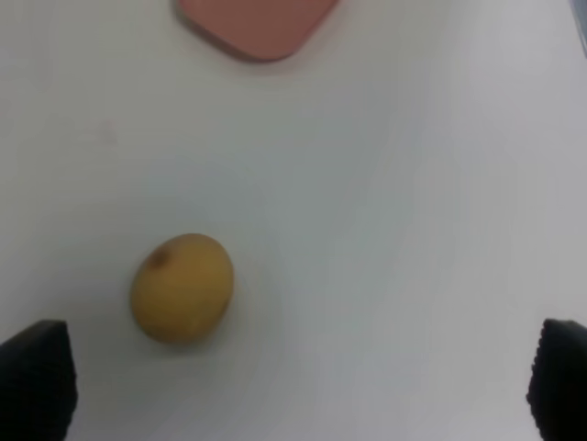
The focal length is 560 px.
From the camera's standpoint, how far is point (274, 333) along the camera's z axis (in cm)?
39.3

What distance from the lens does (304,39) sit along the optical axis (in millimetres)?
475

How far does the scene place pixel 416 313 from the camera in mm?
393

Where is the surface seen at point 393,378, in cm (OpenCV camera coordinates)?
(6.6, 10.6, 37.9)

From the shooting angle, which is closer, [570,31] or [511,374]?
[511,374]

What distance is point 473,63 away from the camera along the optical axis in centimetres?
46.3

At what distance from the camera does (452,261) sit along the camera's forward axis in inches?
15.91

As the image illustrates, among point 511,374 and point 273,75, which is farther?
point 273,75

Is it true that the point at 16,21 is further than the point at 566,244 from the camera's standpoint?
Yes

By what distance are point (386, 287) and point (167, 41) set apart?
11.03 inches

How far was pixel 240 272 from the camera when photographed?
409mm

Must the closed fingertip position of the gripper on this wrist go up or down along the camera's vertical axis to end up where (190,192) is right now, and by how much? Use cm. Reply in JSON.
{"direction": "up", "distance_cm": 5.2}

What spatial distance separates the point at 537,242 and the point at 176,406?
0.913ft

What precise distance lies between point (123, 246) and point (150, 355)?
84 mm

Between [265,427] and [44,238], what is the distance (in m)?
0.22

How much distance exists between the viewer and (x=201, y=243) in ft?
1.22

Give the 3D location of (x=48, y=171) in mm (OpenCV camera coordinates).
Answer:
(-195, -39, 445)

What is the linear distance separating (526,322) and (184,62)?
33.6cm

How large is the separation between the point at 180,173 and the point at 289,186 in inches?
3.42

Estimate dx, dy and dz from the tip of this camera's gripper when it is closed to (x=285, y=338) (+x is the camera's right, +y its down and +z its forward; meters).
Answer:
(-0.009, 0.052, 0.272)

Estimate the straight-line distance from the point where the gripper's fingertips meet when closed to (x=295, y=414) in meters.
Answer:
0.27

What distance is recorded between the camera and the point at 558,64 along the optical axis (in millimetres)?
459

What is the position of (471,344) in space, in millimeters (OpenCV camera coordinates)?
(120, 84, 384)

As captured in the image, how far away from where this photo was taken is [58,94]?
1.543 feet

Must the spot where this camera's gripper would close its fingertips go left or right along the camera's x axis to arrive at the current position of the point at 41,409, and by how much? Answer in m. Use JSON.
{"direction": "left", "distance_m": 0.050}
